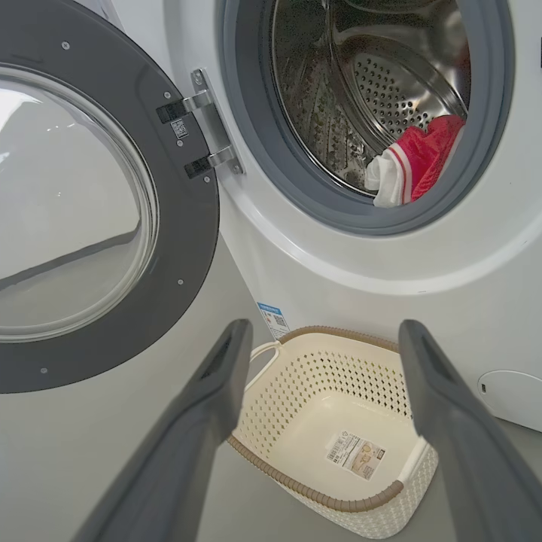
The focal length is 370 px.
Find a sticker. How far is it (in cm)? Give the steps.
Pixel: (355, 454)
Edges: (333, 443), (377, 465)
Span in the image = sqrt((377 - 333)^2 + (465 - 443)^2) = 49 px
Actual span ≈ 7.0 cm
Distance = focal length * actual span / span in the image = 370 * 7.0 / 49 = 52.9 cm
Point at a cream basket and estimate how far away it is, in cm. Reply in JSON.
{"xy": [325, 397], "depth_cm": 61.4}
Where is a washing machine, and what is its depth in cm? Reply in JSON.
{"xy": [275, 96], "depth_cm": 46.8}
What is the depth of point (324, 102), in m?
0.57
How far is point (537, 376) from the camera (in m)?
0.39
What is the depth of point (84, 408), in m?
0.77
